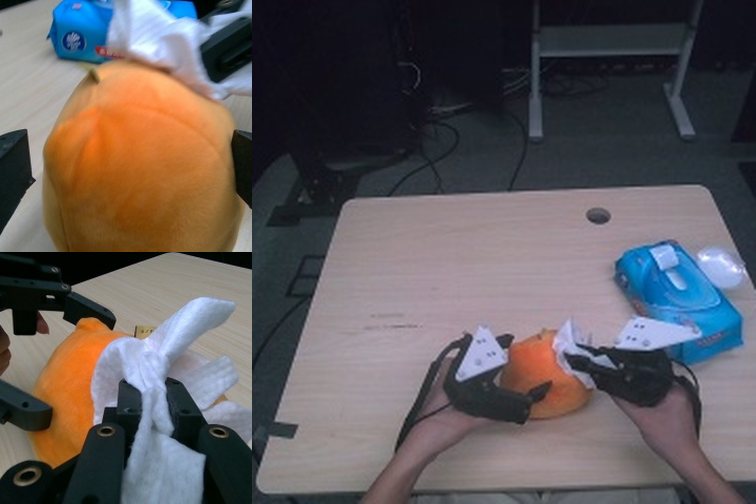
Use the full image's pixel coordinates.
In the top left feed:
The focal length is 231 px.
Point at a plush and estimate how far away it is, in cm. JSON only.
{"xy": [138, 173], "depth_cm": 8.5}
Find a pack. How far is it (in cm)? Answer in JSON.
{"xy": [78, 34], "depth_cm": 30.9}
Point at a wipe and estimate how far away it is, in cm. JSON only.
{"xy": [159, 41], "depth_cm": 10.4}
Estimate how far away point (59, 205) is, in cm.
9.1
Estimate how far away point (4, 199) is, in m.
0.075
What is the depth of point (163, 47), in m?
0.103
